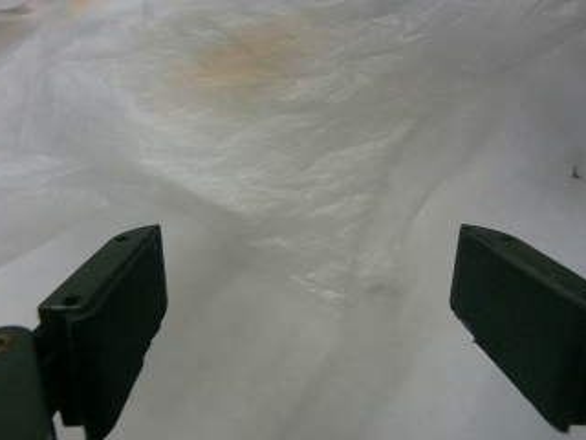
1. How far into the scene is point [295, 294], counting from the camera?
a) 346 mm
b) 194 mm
b
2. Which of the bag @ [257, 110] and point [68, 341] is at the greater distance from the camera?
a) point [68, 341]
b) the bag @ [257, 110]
b
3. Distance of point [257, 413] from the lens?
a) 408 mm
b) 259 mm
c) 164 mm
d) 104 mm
c
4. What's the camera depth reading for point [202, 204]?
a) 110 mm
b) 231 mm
b
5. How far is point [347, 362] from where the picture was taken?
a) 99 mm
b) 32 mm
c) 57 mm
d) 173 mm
d
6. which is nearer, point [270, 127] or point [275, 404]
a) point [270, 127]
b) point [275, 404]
b
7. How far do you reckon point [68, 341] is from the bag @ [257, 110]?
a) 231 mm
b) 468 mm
a
